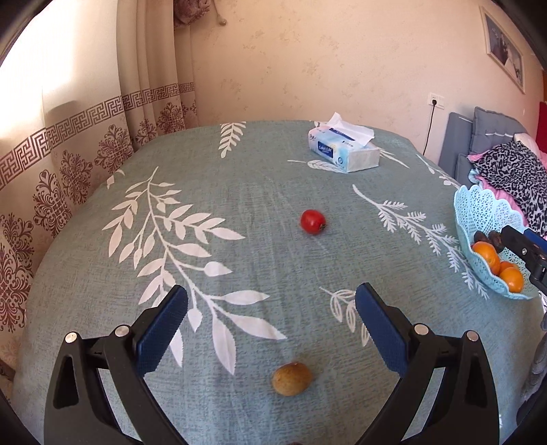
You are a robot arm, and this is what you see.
depth to the spot at (x=128, y=130): 44 cm
front-most of the spot at (x=315, y=288), the spot at (x=376, y=112): The spot at (x=315, y=288)
the spot at (x=390, y=274) distance from lens: 19 cm
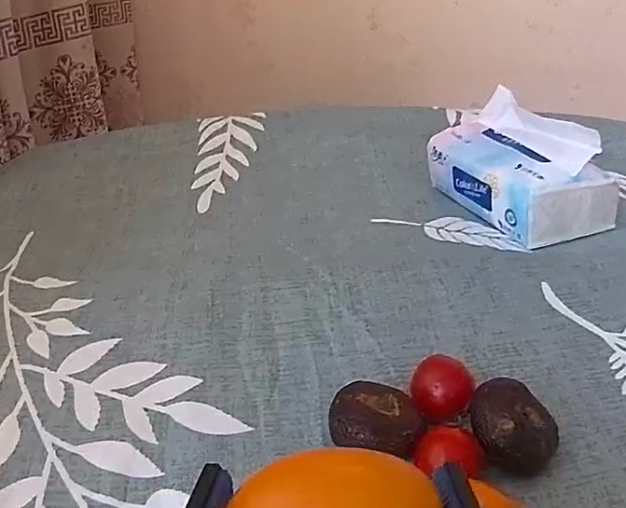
depth to the spot at (x=93, y=172): 50 cm
front-most of the spot at (x=288, y=102), the spot at (x=34, y=385): The spot at (x=34, y=385)
the spot at (x=396, y=170) distance from lens: 48 cm
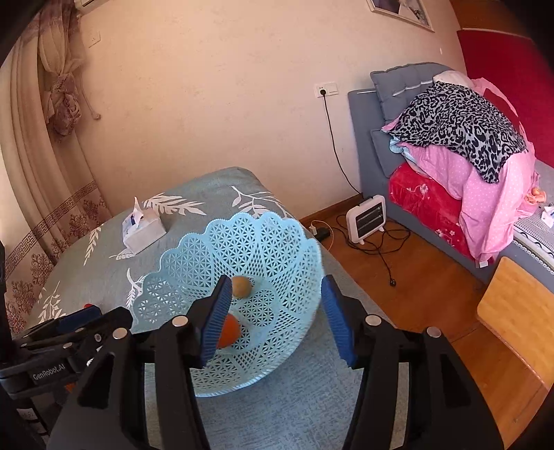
depth to the spot at (x=318, y=103): 119 cm
front-most of the spot at (x=332, y=354), the spot at (x=337, y=78): The spot at (x=332, y=354)
the spot at (x=289, y=289) distance from lens: 21 cm
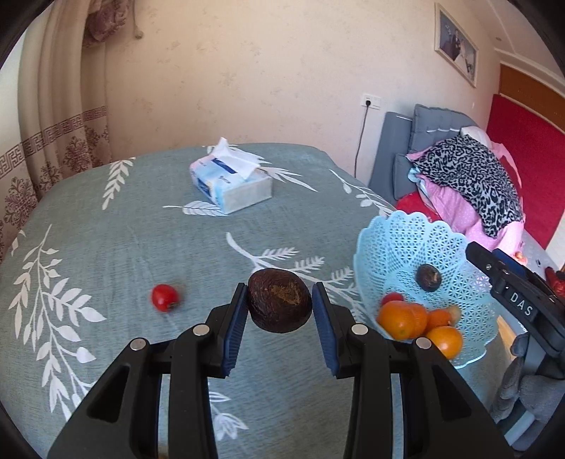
depth to the spot at (x=374, y=67): 102 cm
front-most of the spot at (x=338, y=101), the spot at (x=204, y=116): The spot at (x=204, y=116)
the spot at (x=252, y=138) distance from lens: 109 cm
